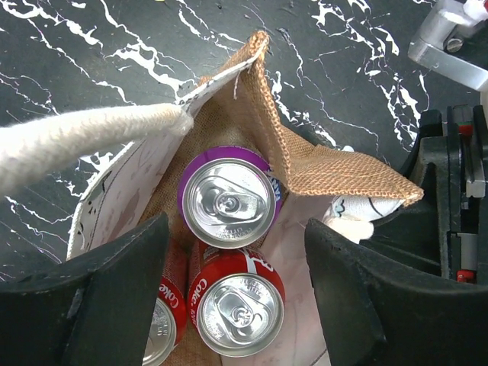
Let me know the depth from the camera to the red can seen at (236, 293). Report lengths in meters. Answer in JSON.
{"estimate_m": 0.179}

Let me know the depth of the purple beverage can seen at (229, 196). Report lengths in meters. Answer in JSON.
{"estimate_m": 0.173}

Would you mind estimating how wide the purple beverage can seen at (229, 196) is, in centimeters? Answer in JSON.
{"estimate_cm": 5.7}

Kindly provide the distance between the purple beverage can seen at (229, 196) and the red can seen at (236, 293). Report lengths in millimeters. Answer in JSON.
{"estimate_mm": 59}

